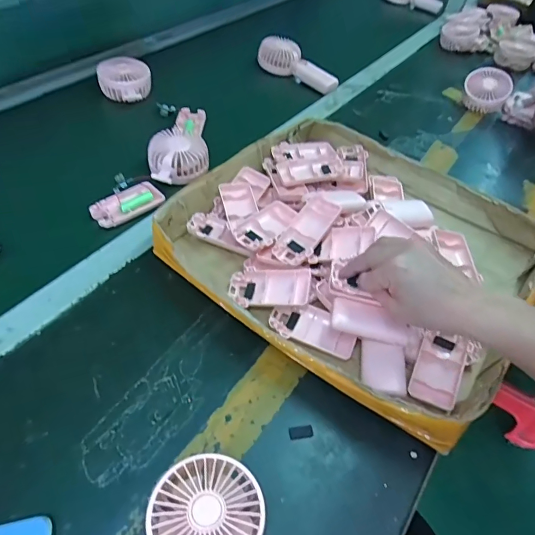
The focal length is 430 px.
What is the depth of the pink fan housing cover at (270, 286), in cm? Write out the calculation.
Opposite edges: (228, 290), (311, 287)
True size ~ 9.4 cm
Size in the image = sqrt((311 - 228)**2 + (290 - 287)**2) = 83 px
Depth = focal length * true size / size in the image = 430 * 9.4 / 83 = 48.7 cm
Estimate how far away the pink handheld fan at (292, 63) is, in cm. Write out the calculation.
Opposite edges: (258, 48), (338, 81)
True size ~ 17.1 cm
Size in the image = sqrt((338 - 258)**2 + (81 - 48)**2) = 87 px
Depth = focal length * true size / size in the image = 430 * 17.1 / 87 = 84.5 cm
